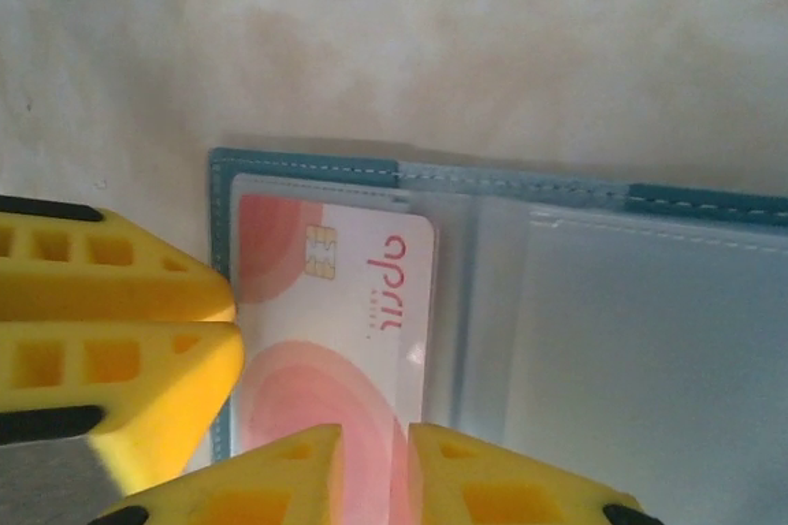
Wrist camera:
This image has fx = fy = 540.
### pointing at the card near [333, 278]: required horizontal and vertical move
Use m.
For the TCP to aim directly at the card near [333, 278], the required in-plane correction is 0.010 m left and 0.014 m up.

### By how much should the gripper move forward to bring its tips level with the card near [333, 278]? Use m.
In the pointing direction, the distance still to close between the jaws and the card near [333, 278] is 0.036 m.

